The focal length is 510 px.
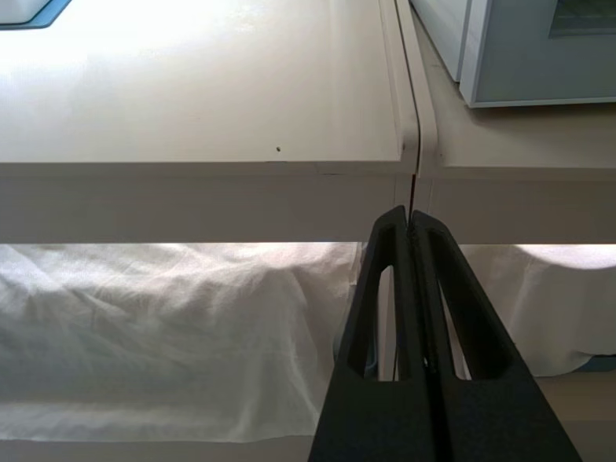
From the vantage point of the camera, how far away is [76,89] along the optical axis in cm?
55.5

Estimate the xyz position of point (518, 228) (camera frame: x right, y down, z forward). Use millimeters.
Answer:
(204, -3, 476)

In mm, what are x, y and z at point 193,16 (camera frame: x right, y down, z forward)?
(-149, -285, 705)

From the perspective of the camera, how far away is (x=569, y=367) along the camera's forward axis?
770 millimetres

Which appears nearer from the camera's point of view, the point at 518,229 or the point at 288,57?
the point at 518,229

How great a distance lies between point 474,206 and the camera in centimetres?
45.9

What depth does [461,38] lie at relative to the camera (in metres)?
0.48

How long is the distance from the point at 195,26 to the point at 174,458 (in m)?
0.68

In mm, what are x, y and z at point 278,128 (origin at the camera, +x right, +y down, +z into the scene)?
(-26, -94, 480)

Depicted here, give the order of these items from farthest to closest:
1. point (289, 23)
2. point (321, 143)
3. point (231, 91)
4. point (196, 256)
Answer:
point (196, 256) → point (289, 23) → point (231, 91) → point (321, 143)

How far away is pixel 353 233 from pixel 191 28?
36.7 centimetres

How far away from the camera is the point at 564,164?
1.390 feet

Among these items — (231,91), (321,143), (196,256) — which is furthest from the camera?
(196,256)

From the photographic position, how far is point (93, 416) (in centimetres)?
81.7

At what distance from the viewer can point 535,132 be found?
0.46 m

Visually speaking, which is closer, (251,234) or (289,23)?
(251,234)

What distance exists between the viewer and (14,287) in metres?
0.80

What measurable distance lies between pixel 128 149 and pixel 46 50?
0.862 ft

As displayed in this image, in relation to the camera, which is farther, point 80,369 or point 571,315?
point 80,369

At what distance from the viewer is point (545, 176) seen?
42.9cm

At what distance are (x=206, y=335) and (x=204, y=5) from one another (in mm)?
465

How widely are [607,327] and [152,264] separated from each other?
69.4cm

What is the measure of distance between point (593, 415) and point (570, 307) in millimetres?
203
